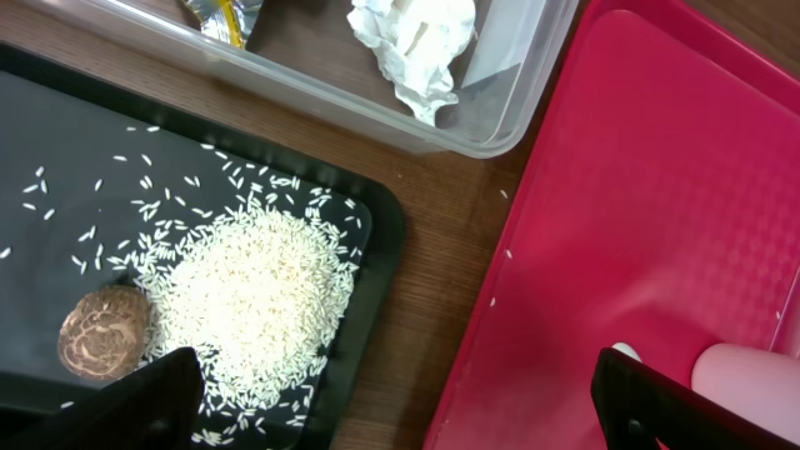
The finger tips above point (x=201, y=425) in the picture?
Yes.

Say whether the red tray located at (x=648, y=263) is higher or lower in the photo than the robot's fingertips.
Higher.

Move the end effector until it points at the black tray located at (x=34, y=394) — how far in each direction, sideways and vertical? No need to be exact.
0.19 m left, 0.10 m down.

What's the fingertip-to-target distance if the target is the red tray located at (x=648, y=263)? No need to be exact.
About 0.28 m.

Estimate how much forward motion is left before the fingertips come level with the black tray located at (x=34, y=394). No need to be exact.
About 0.08 m.

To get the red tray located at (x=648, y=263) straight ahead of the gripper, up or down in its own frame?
Down.

